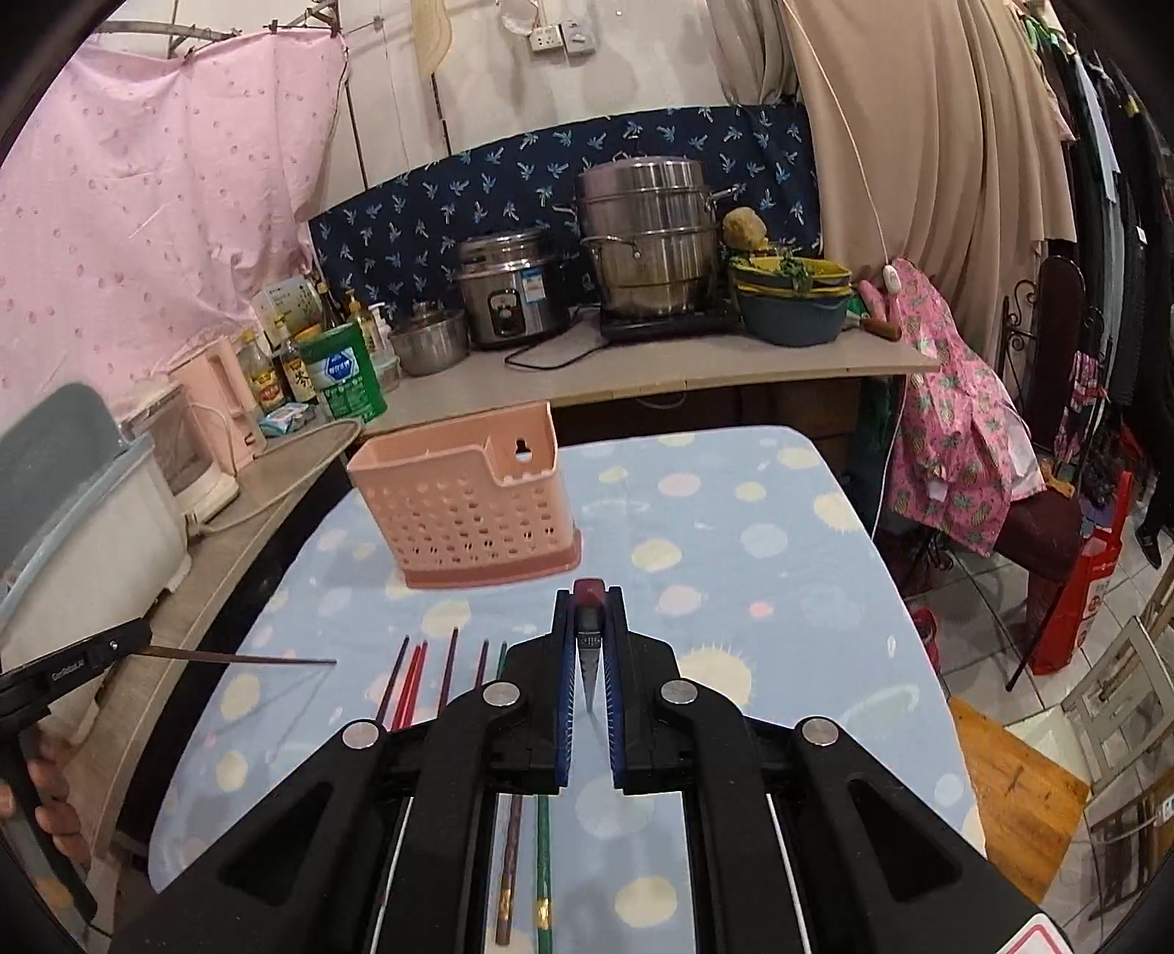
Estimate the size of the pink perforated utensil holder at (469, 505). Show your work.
Physical size ~ 16.2 cm
Edges: (445, 420), (484, 585)
Apparent size = sqrt((484 - 445)**2 + (585 - 420)**2) = 170 px
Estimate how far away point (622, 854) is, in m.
0.21
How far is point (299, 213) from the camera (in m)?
0.94
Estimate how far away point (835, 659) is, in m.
0.29
